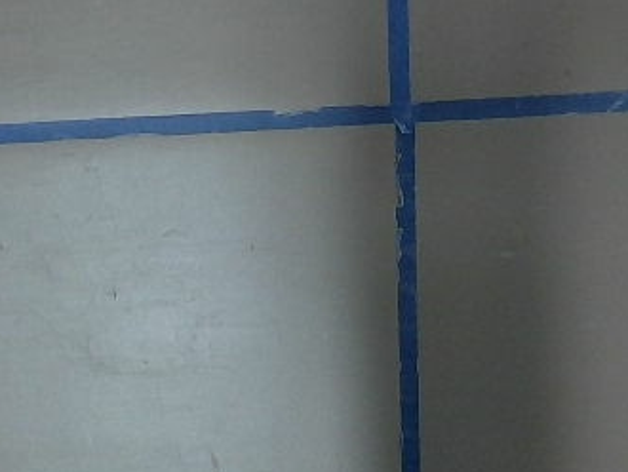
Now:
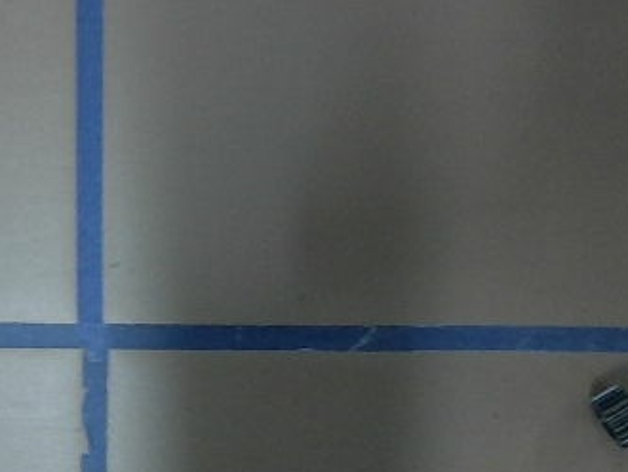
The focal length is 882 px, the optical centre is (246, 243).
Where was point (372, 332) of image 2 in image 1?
[623, 95]
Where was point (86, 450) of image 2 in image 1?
[400, 203]
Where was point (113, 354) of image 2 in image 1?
[419, 126]
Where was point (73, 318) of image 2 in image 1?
[387, 101]
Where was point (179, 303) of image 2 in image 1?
[469, 84]
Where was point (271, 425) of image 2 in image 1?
[544, 175]
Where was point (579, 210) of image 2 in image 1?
out of view
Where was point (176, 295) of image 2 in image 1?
[468, 76]
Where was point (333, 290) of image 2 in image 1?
[594, 63]
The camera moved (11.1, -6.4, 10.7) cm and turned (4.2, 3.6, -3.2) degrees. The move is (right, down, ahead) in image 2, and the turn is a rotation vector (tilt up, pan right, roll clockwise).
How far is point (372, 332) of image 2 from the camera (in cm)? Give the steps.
Same point in image 1: (623, 95)
Lens distortion: small
With the camera's turn undone = (623, 95) rotated by (-4.2, -3.6, 3.2) degrees = (562, 183)
Parallax in x = 562 - 372 = 190 px
Pixels from centre = 562 - 246 = 316 px
Depth = (focal length · move right - pixels from centre · move ahead) / parallax = (882 · 11.1 - 316 · 10.7) / 190 = (9790.2 - 3381.2) / 190 = 6409 / 190 = 33.7 cm
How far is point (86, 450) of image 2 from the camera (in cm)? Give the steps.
Same point in image 1: (400, 203)
Lens distortion: small
With the camera's turn undone = (400, 203) rotated by (-4.2, -3.6, 3.2) degrees = (344, 275)
Parallax in x = 344 - 86 = 258 px
Pixels from centre = 344 - 246 = 98 px
Depth = (focal length · move right - pixels from centre · move ahead) / parallax = (882 · 11.1 - 98 · 10.7) / 258 = (9790.2 - 1048.6) / 258 = 8741.6 / 258 = 33.9 cm
